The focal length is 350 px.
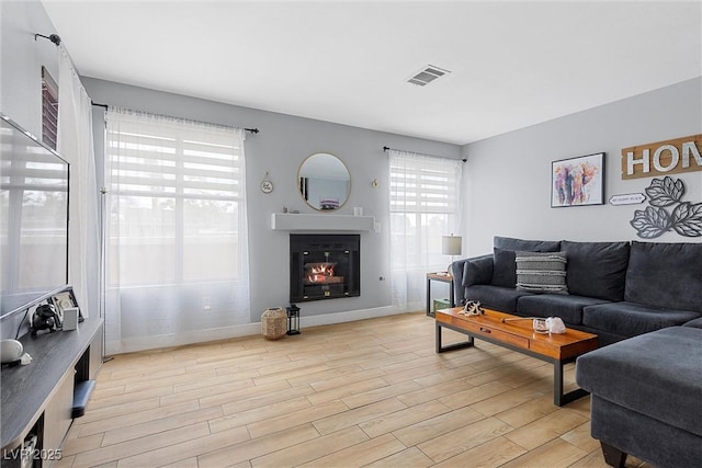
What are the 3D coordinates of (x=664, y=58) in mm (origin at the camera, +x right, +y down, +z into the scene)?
(2387, -1338, 2668)

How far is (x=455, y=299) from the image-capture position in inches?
162

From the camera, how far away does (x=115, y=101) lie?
3.16 meters

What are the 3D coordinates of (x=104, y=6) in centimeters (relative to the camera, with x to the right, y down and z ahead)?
(-147, -137, 210)

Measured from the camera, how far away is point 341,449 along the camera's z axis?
1.77 m

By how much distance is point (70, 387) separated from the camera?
1473 millimetres

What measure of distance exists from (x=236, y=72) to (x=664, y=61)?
3.41 m

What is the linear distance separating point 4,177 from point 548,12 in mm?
2856

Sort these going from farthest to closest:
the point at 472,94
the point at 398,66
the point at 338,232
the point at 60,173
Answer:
the point at 338,232
the point at 472,94
the point at 398,66
the point at 60,173

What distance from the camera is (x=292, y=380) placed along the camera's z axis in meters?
2.59

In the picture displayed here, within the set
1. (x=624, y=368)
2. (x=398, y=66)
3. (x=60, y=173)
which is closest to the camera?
(x=624, y=368)

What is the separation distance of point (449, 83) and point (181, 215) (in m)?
2.78

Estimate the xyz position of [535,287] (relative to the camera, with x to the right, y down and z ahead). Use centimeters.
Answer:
(188, 55, 357)

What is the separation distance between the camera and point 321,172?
13.8 feet

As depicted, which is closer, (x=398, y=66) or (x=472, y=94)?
(x=398, y=66)

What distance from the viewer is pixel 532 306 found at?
10.7 ft

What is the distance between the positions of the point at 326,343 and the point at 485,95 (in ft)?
9.48

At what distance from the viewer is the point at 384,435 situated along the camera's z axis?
1897 millimetres

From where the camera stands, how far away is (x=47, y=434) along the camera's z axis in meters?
1.17

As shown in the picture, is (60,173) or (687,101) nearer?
(60,173)

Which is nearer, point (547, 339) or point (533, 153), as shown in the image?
point (547, 339)

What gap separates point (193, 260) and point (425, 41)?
2793 mm

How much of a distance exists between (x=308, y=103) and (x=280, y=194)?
1025 mm
